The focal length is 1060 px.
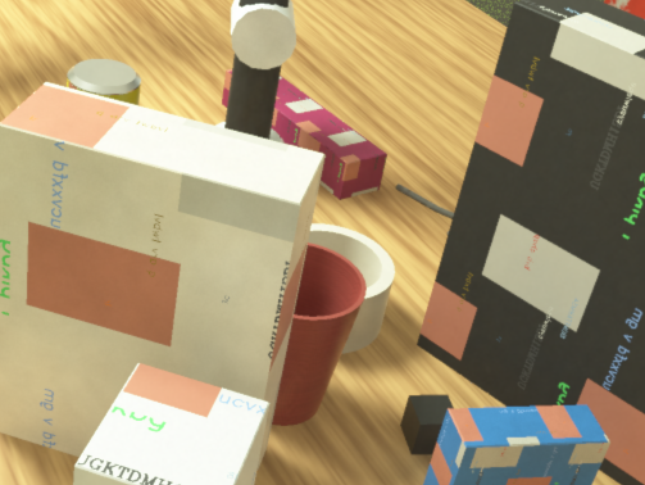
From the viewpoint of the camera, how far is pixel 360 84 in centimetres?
113.6

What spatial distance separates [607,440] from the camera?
609mm

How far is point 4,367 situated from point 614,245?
0.365 m

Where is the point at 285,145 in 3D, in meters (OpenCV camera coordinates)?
(-0.019, -0.050, 0.548)

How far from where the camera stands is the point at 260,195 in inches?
19.89

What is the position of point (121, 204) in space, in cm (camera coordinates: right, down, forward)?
(-10.1, -1.9, 52.6)

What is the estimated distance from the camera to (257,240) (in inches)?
20.43

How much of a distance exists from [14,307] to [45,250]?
1.85 inches

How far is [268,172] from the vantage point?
1.714 feet

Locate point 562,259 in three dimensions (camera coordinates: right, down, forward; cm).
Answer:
(14.9, 1.1, 66.7)

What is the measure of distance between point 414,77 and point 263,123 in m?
0.326

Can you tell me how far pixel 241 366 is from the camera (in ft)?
1.845

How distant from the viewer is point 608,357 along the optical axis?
0.667 metres

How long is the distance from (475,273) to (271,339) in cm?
21.4

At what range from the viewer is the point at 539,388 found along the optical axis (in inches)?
28.01

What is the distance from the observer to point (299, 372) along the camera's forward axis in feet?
2.130
